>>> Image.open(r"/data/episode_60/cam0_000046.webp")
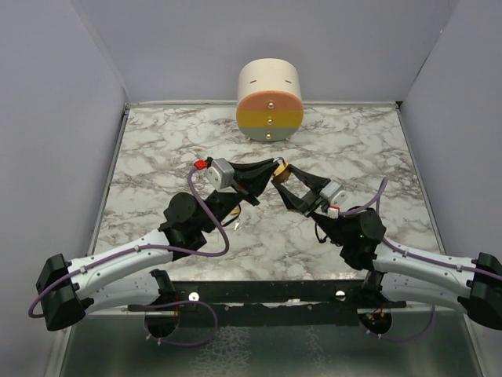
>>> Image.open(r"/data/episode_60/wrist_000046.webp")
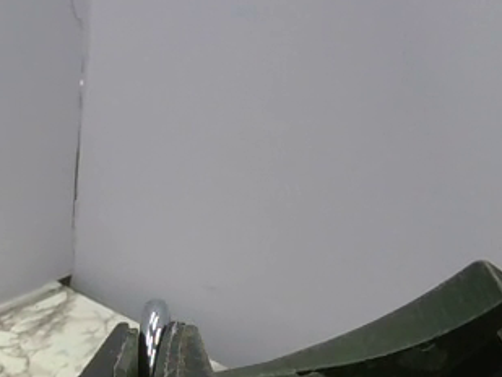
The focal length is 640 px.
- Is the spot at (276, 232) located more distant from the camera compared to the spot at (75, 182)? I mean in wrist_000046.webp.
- no
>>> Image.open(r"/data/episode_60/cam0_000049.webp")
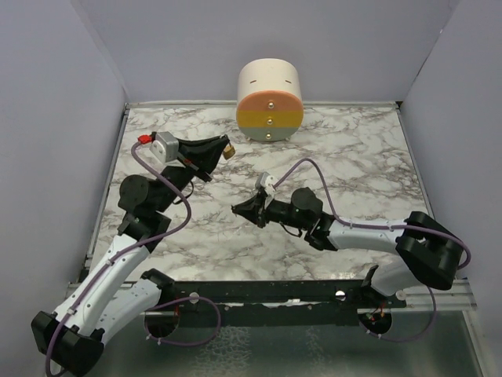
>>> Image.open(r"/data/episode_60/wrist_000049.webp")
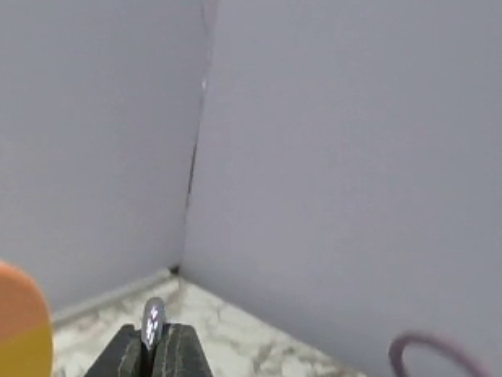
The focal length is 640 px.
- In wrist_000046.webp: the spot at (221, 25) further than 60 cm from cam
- yes
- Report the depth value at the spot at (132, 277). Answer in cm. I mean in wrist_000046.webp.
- That's 95.0 cm.
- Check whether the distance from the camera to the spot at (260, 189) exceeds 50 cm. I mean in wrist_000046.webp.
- yes
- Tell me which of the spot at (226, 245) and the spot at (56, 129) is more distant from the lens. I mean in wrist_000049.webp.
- The spot at (226, 245) is more distant.
